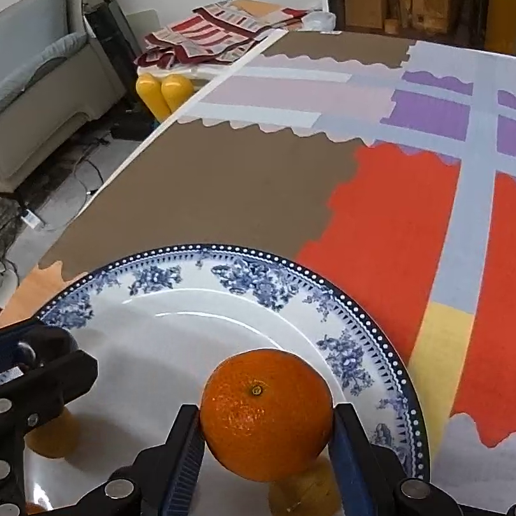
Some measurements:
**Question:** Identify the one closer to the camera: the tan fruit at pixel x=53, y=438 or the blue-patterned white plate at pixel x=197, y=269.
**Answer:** The tan fruit.

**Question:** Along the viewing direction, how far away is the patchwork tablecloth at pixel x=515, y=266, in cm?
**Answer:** 18.2 cm.

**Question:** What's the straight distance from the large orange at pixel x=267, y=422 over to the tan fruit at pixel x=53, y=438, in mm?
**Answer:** 109 mm.

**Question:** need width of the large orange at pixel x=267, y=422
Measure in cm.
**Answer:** 3.7 cm.

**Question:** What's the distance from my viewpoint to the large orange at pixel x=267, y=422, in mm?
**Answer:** 99 mm.

